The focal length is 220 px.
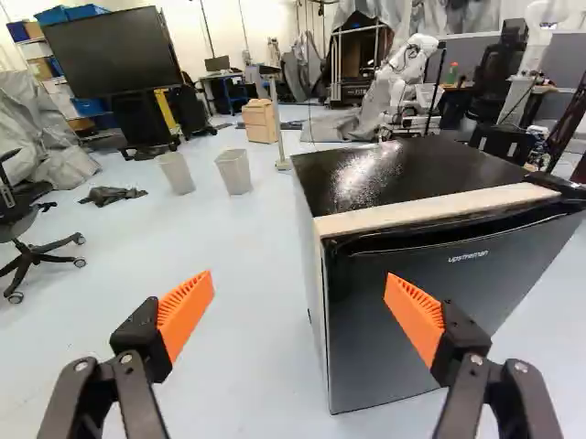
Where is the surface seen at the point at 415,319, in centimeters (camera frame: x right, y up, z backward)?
(7.1, -5.7, -13.8)

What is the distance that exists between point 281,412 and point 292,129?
4168 mm

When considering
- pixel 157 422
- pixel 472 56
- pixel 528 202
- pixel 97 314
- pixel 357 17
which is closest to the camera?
pixel 157 422

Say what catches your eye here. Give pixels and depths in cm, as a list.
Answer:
- fridge (430, 283): 38.6 cm

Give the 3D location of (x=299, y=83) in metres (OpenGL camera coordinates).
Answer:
(-0.073, 4.165, -6.215)

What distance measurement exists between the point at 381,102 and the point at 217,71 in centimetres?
450.3

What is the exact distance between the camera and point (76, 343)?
105.7 centimetres

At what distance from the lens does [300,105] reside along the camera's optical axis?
584.7 centimetres

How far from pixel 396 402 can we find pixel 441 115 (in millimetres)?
2772

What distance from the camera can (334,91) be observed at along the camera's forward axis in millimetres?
4785

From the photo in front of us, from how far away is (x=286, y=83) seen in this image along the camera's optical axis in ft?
20.67

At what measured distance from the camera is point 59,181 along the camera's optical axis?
299.1cm

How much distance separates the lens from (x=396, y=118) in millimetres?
2251

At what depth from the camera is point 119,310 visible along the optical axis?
3.942ft

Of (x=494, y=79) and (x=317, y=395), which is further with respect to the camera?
(x=494, y=79)

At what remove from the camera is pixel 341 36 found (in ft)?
13.10

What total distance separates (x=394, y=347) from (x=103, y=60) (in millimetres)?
4341

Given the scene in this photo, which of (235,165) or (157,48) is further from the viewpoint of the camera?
(157,48)
